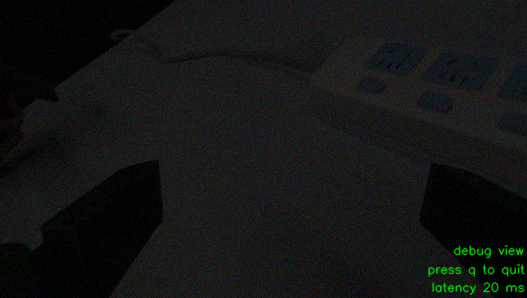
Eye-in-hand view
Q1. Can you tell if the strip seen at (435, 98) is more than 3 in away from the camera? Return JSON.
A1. {"estimate": true}

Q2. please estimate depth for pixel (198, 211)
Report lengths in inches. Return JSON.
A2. {"estimate_in": 8.1}

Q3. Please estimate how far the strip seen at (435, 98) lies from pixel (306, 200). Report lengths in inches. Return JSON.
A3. {"estimate_in": 4.0}

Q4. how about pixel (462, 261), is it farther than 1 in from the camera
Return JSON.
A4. {"estimate": true}

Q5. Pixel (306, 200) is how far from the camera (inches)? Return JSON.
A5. {"estimate_in": 7.2}

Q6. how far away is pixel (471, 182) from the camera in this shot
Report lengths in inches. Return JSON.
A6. {"estimate_in": 3.0}

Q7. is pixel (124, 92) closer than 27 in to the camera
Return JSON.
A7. {"estimate": true}

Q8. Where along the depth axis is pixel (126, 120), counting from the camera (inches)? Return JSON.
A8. {"estimate_in": 12.9}

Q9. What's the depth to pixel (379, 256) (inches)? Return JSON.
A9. {"estimate_in": 5.7}

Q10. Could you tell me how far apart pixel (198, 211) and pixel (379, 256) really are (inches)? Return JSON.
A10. {"estimate_in": 5.1}

